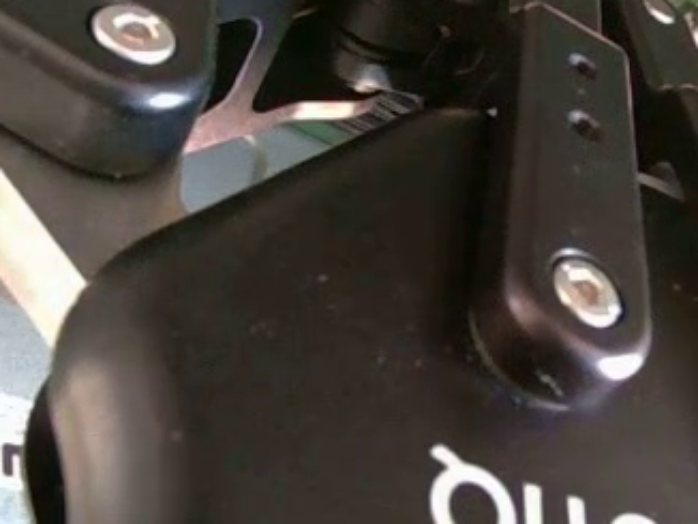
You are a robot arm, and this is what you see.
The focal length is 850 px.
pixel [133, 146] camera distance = 8.7 cm
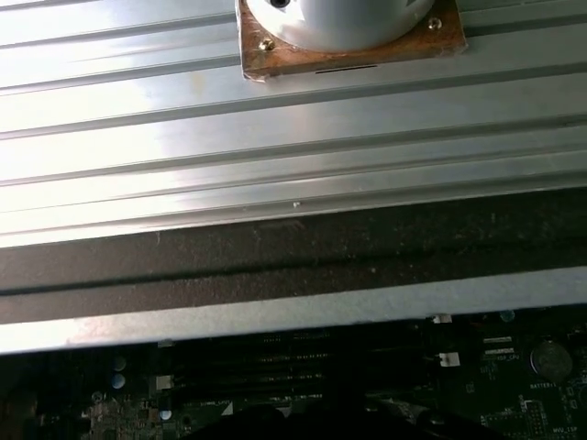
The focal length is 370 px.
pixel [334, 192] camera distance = 23.9 cm
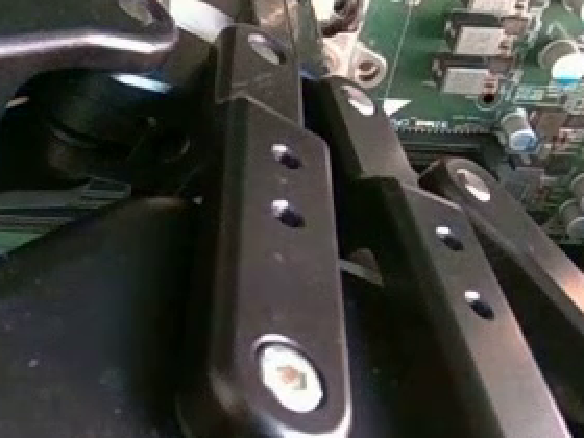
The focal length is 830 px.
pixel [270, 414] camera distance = 7.1 cm
